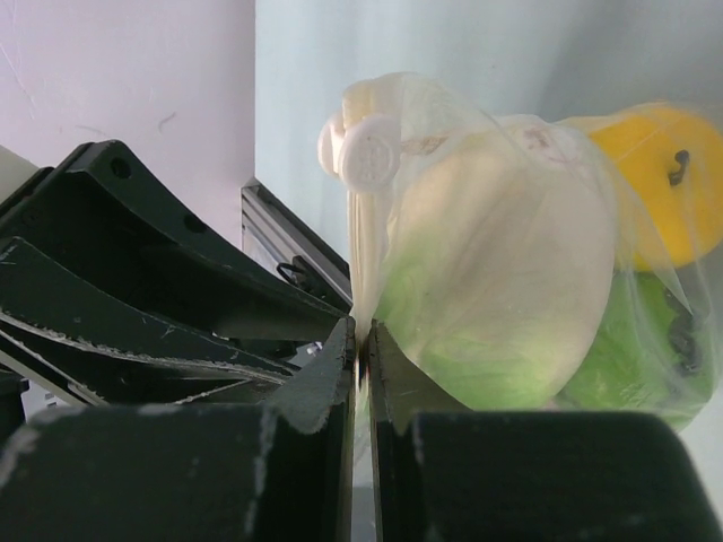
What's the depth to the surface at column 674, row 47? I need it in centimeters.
21.9
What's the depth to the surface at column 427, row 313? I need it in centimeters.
15.6
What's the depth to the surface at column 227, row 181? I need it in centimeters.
74.3
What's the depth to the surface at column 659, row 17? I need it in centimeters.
22.2
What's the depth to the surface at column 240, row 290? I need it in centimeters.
17.7
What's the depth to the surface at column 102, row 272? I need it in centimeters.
15.5
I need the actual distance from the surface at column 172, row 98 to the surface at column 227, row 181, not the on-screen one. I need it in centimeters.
15.7
